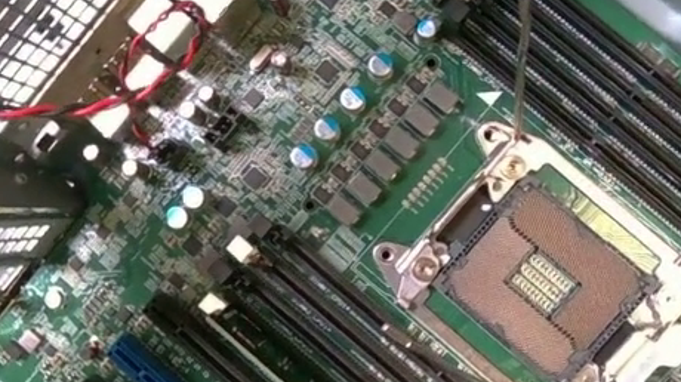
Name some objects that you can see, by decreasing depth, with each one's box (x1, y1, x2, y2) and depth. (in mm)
cylindrical capacitor: [164, 206, 189, 231]; 207 mm
cylindrical capacitor: [178, 101, 207, 126]; 202 mm
cylindrical capacitor: [290, 144, 318, 170]; 202 mm
cylindrical capacitor: [314, 115, 342, 142]; 201 mm
cylindrical capacitor: [339, 86, 367, 113]; 201 mm
cylindrical capacitor: [367, 52, 394, 80]; 200 mm
cylindrical capacitor: [415, 16, 441, 43]; 199 mm

